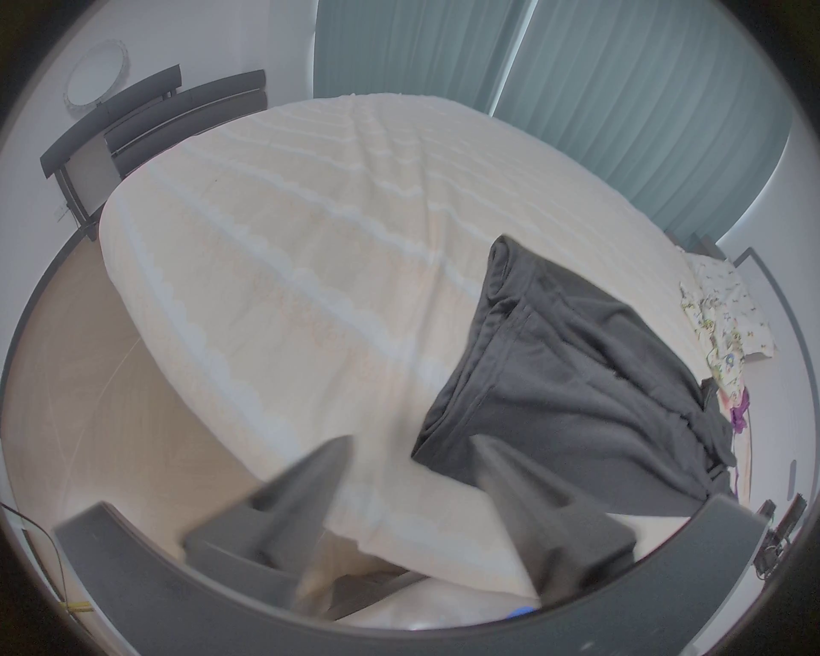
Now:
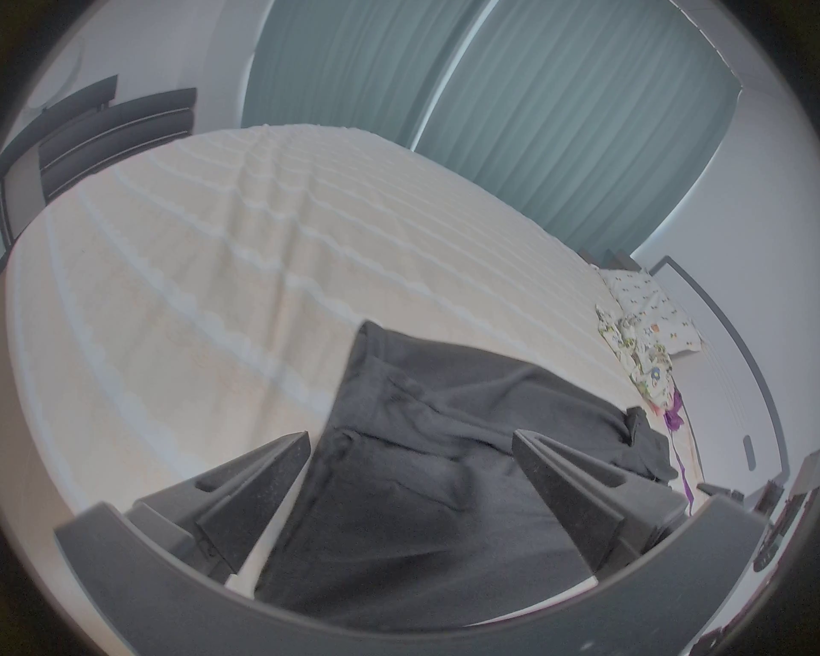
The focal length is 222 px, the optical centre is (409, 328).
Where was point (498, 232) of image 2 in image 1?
[587, 196]
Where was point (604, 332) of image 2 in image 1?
[686, 308]
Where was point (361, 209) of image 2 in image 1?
[469, 162]
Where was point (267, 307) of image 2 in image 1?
[419, 219]
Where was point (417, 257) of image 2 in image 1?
[525, 204]
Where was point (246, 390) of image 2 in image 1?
[414, 269]
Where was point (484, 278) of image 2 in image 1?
[581, 230]
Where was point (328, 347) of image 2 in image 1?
[472, 251]
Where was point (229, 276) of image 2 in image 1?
[379, 196]
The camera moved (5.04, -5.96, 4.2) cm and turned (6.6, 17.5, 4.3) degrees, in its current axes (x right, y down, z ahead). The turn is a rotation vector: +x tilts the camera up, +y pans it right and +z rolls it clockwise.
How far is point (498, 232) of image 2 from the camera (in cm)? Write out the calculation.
In image 1: (587, 196)
Lens distortion: too large to triangulate
Estimated depth ≈ 53.6 cm
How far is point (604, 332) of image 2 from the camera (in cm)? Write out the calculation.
In image 1: (686, 308)
Lens distortion: too large to triangulate
Estimated depth ≈ 44.3 cm
